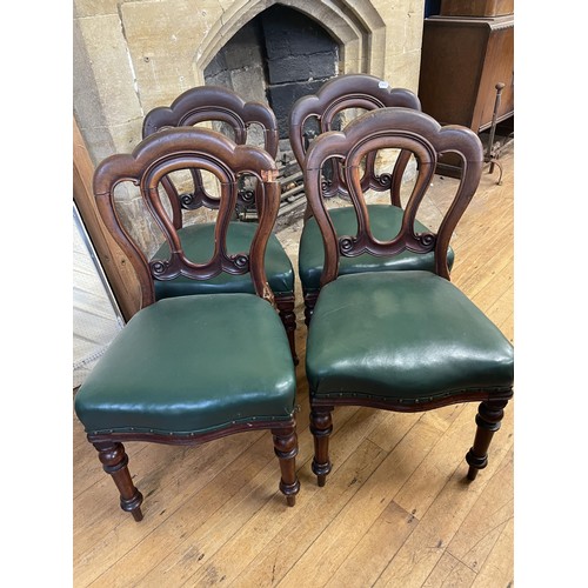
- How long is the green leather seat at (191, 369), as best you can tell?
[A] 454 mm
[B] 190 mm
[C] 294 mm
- [A]
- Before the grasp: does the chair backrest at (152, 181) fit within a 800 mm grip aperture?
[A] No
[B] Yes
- [B]
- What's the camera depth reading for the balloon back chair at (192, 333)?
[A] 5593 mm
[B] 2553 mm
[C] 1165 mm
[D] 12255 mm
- [C]
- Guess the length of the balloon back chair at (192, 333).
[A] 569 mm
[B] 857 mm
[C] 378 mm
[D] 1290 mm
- [B]
